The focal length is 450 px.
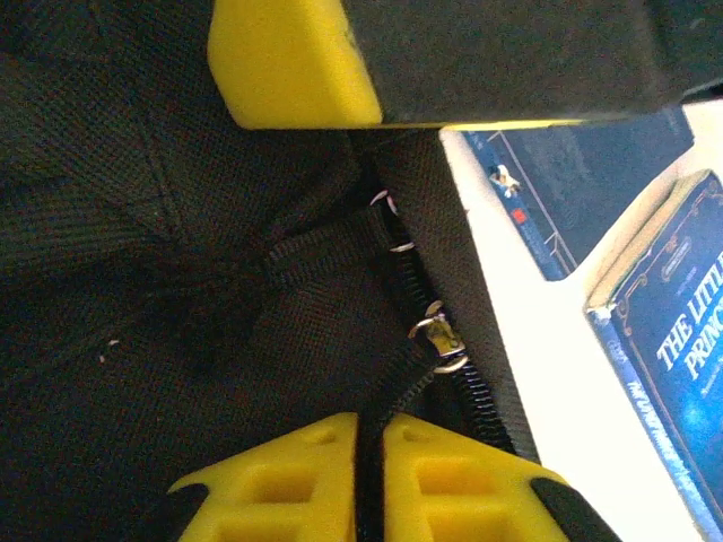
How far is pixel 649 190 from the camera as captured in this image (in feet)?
0.84

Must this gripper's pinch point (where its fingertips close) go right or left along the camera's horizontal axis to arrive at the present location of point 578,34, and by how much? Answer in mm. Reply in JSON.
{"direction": "right", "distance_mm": 22}

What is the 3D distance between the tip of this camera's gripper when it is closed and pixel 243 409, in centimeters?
2.7

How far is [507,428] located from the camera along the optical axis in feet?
0.28

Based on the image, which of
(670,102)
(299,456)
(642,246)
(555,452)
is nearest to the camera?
(670,102)

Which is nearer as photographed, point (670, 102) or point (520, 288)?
point (670, 102)

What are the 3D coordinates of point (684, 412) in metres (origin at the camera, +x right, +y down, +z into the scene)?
(0.162, 0.073, 0.222)

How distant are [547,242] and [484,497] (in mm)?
146

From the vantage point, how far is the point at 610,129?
0.21 metres

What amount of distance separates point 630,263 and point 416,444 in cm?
19.0

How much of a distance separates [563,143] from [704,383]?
6.08 inches

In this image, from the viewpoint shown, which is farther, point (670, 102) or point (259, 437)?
point (259, 437)

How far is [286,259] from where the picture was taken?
90 mm

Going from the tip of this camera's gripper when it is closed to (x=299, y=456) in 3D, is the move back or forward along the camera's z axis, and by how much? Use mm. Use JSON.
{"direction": "back", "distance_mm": 21}

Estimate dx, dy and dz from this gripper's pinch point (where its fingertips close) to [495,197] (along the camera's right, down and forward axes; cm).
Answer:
(5.4, -6.4, 9.1)

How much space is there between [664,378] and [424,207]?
8.02 inches

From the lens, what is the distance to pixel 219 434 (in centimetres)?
9.2

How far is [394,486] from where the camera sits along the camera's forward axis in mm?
64

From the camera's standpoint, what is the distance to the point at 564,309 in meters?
0.20

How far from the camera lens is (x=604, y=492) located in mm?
195

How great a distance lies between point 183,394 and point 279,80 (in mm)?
62

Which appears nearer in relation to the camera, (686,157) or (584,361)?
(584,361)

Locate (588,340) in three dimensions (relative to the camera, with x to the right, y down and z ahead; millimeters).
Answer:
(104, 33, 204)

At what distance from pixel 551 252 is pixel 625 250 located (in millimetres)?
74

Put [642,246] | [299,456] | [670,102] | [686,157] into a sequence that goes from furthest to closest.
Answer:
[686,157] → [642,246] → [299,456] → [670,102]

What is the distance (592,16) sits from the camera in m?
0.05

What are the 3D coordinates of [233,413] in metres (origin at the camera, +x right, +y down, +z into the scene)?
(-0.027, 0.031, 0.093)
